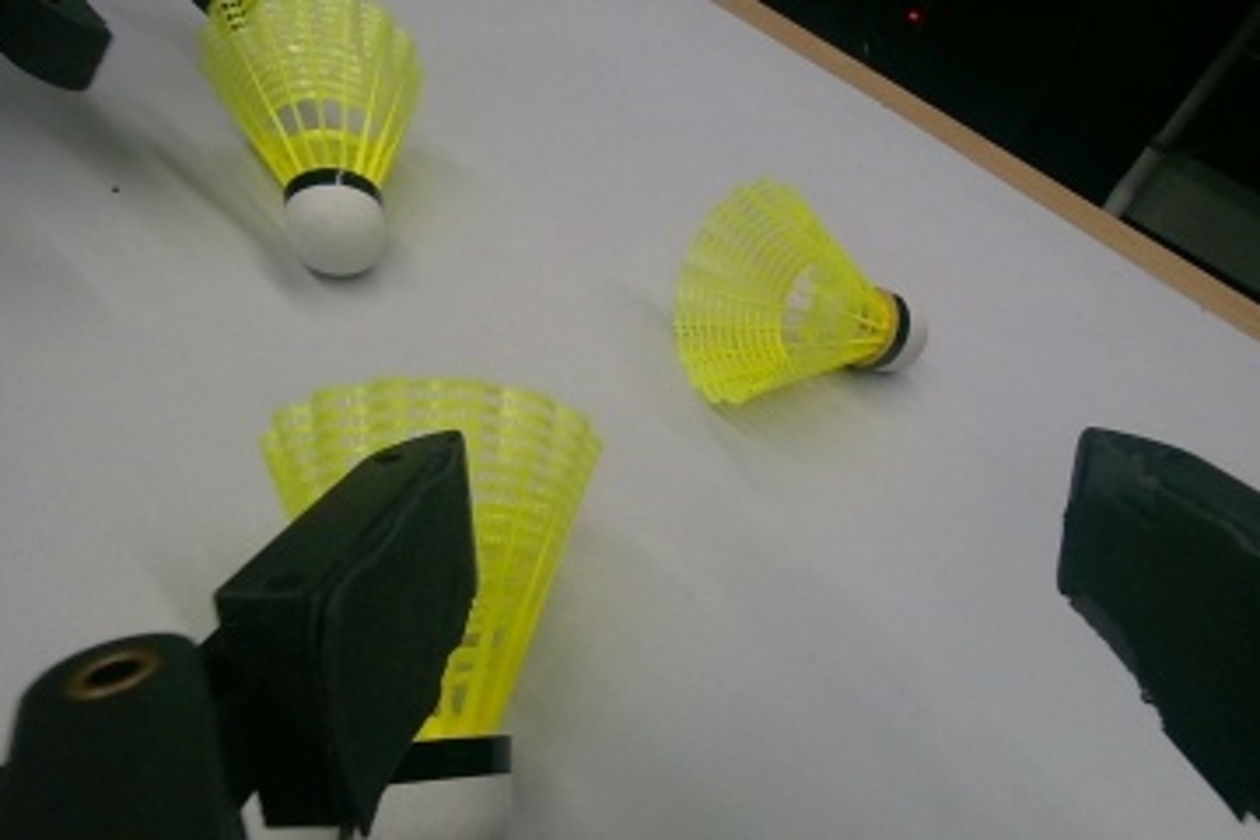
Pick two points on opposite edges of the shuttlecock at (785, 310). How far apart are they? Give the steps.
True size ≈ 5.8 cm
Edge pixels: (704, 392), (842, 254)
Size in pixels = √((842 − 704)² + (392 − 254)²) = 195 px
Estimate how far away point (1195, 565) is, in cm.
7.5
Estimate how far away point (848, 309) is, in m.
0.219
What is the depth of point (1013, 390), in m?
0.279
